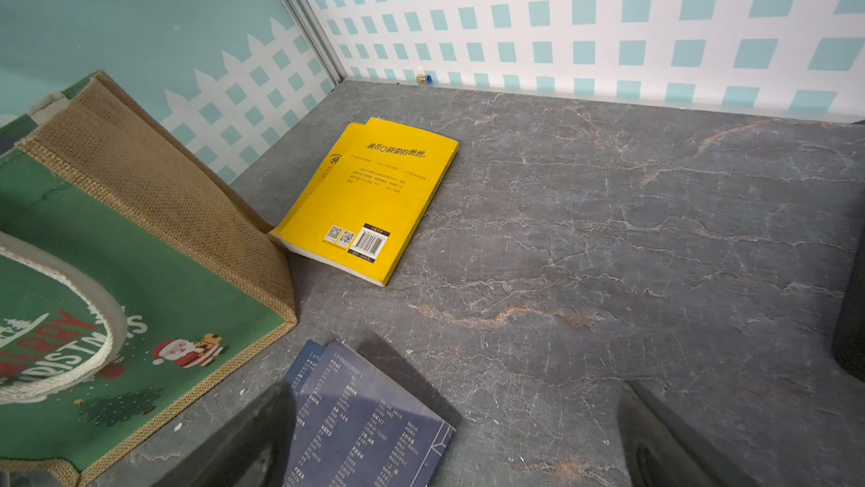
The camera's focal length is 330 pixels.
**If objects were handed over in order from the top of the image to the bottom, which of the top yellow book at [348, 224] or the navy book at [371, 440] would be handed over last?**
The navy book.

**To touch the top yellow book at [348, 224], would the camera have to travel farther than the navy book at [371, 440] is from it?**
Yes.

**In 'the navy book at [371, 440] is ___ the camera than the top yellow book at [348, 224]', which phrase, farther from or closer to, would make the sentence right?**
Closer to.

